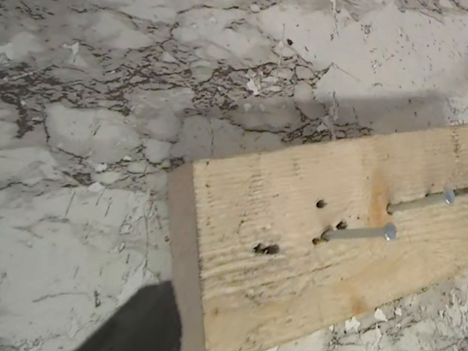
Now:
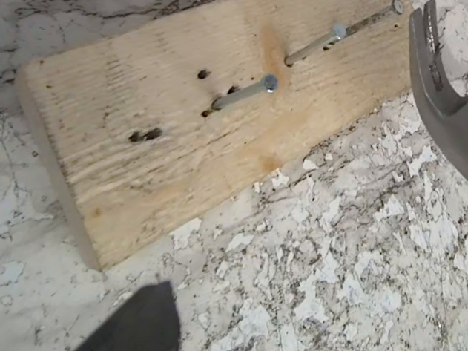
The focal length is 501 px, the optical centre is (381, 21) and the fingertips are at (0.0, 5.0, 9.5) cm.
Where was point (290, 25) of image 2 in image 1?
[396, 175]
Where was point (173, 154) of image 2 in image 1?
[283, 273]
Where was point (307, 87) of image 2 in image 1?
[401, 238]
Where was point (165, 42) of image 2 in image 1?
[298, 167]
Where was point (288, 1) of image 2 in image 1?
[399, 152]
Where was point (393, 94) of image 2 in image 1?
out of view
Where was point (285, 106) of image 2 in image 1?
[380, 252]
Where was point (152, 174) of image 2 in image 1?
[264, 288]
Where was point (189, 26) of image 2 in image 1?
[319, 157]
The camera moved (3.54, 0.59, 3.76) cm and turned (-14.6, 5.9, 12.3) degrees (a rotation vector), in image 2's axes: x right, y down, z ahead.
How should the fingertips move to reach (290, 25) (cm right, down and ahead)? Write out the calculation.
Match in image 1: (396, 175)
Lens distortion: small
Corrected for the turn = (396, 175) rotated by (14.6, -5.9, -12.3) degrees = (363, 43)
Shift in x = 363 − 290 = 73 px
Pixels from centre = 363 − 381 = -18 px
Depth = (focal length × move right − pixels from centre × move ahead) / shift = (501 × 3.54 − (-18) × 3.76) / 73 = (1773.54 − (-67.68)) / 73 = 1841.22 / 73 = 25.2 cm
Right of the camera = (x − centre x) × depth / focal length = (290 − 381) × 25.2 / 501 = -4.6 cm
Down from the camera = (y − centre y) × depth / focal length = (25 − 21) × 25.2 / 501 = 0.2 cm
Offset = (right, down, depth) − fingertips = (-4.6, 0.2, 25.2) − (0.0, 5.0, 9.5) = (-4.6, -4.8, 15.7) cm
Between the fingers? no
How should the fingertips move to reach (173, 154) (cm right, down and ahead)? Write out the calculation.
Match in image 1: (283, 273)
Lens distortion: small
Corrected for the turn = (283, 273) rotated by (14.6, -5.9, -12.3) degrees = (279, 151)
Shift in x = 279 − 173 = 106 px
Pixels from centre = 279 − 381 = -102 px
Depth = (focal length × move right − pixels from centre × move ahead) / shift = (501 × 3.54 − (-102) × 3.76) / 106 = (1773.54 − (-383.52)) / 106 = 2157.06 / 106 = 20.3 cm
Right of the camera ≈ -8.5 cm
Down from the camera ≈ 5.1 cm
Offset = (right, down, depth) − fingertips = (-8.5, 5.1, 20.3) − (0.0, 5.0, 9.5) = (-8.5, 0.1, 10.8) cm
Between the fingers? no
